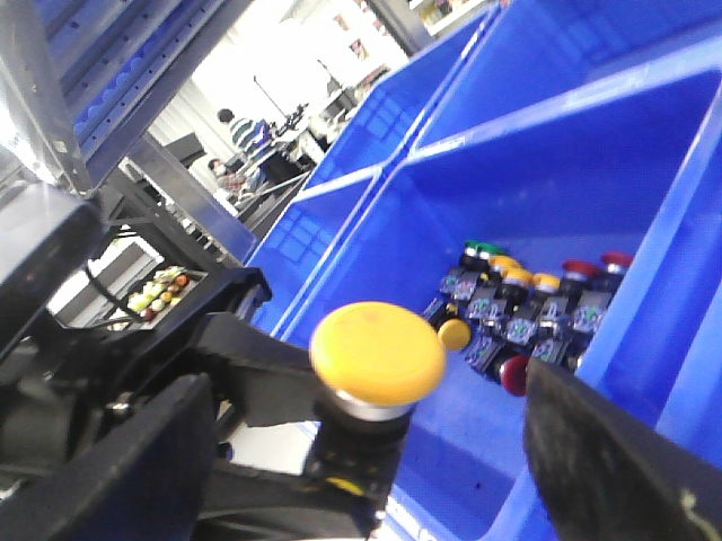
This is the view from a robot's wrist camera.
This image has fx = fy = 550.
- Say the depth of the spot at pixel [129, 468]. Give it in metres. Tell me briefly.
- It's 0.079 m away.
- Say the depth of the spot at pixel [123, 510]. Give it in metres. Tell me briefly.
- It's 0.077 m away.
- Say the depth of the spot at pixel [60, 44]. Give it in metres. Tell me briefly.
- It's 0.518 m away.
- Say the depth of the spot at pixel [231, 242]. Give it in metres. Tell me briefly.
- It's 1.087 m away.
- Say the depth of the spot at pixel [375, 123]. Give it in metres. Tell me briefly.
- It's 1.167 m away.
